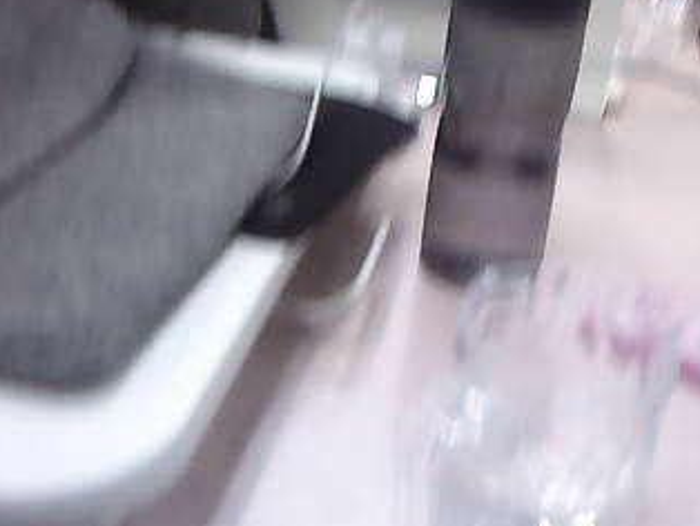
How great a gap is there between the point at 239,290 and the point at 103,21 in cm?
23.0

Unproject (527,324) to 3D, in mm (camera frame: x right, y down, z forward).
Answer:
(93, 32, 527)

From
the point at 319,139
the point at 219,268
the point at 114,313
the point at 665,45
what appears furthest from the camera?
the point at 665,45

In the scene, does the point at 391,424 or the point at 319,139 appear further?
the point at 319,139

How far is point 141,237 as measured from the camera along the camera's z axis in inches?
17.03

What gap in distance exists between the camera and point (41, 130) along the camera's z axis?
510mm

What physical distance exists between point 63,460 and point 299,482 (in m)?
0.113

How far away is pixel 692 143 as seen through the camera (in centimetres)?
80.8

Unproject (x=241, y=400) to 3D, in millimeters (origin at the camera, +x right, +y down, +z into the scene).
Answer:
(-48, 61, 459)

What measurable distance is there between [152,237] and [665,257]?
13.29 inches

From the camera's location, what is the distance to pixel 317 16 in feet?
2.761

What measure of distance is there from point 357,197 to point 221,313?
10.42 inches

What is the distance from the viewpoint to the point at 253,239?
463 mm

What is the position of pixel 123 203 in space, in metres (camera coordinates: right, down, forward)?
(-0.099, -0.026, 0.458)

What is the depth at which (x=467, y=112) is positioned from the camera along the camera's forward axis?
52.3cm

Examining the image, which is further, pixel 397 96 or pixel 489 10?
pixel 397 96

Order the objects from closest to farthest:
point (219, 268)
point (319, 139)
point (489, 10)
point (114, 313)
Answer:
point (114, 313)
point (219, 268)
point (489, 10)
point (319, 139)

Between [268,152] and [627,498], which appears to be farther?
[268,152]

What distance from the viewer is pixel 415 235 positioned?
2.034ft

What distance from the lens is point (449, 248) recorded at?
1.836 feet

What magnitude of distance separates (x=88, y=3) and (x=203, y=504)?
316 millimetres

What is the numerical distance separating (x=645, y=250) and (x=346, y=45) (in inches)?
10.74

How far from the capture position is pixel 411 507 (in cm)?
40.4
